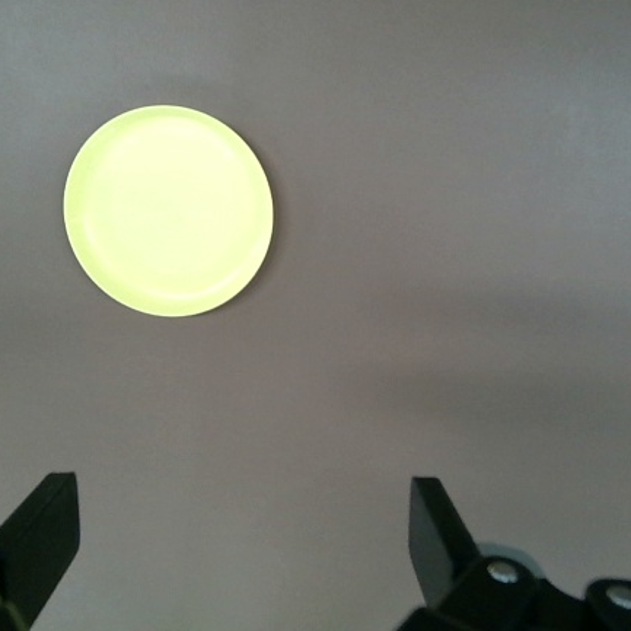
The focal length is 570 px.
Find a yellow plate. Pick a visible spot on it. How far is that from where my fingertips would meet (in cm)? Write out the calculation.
Where the fingertips would meet: at (250, 488), depth: about 16.4 cm
Yellow plate: at (169, 216), depth: about 51.1 cm
Ahead = object depth - fingertip depth = 51.1 - 16.4 = 34.7 cm
Right of the fingertips: about -9.6 cm
Down from the fingertips: about -12.1 cm
Total distance = sqrt(ahead^2 + right^2 + down^2) = sqrt(34.7^2 + (-9.6)^2 + (-12.1)^2) = 38.0 cm
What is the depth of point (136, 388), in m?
0.54
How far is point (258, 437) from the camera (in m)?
0.55
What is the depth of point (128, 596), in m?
0.58
